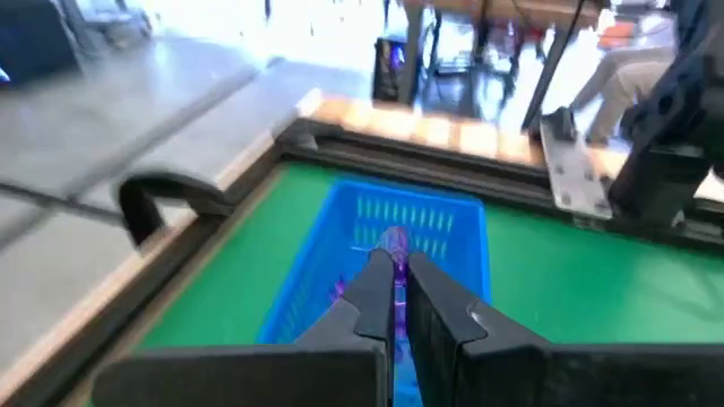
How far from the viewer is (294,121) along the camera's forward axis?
0.432 meters

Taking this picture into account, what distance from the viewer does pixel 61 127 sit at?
1848 millimetres

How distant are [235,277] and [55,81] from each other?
9.246 feet

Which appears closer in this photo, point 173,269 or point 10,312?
point 173,269

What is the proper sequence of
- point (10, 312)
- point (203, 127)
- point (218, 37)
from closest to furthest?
point (10, 312), point (203, 127), point (218, 37)

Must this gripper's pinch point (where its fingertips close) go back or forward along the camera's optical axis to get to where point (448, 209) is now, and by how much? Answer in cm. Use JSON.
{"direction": "forward", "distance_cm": 15.6}

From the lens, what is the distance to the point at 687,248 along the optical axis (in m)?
0.328

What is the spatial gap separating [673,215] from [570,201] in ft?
0.280

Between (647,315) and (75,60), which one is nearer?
(647,315)

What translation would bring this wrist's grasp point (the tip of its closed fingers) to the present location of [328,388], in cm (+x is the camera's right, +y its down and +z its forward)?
(-1.4, -0.1, -7.3)

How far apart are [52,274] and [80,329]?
4.172 ft

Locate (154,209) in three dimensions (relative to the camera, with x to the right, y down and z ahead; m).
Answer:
(-0.173, 0.002, 0.298)

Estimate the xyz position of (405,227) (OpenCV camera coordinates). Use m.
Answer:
(0.030, 0.016, 0.280)

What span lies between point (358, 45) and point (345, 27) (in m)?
0.201

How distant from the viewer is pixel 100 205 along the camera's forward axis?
1419 mm

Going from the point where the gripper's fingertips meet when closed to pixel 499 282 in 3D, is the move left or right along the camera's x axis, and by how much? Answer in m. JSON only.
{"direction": "right", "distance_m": 0.092}

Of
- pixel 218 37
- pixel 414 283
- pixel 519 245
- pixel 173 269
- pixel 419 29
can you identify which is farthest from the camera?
pixel 218 37

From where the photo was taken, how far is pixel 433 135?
0.463m

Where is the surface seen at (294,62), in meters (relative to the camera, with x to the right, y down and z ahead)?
(-0.558, -1.135, 2.871)

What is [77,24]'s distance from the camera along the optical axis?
2.557 metres

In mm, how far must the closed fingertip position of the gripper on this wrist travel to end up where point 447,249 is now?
184

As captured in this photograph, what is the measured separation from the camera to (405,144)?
40.9 cm

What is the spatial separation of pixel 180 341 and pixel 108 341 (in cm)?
3.9

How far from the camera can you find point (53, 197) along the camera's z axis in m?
1.425

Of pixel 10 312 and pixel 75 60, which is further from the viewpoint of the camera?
pixel 75 60

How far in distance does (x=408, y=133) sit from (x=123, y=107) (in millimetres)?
2198

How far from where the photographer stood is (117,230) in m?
1.336
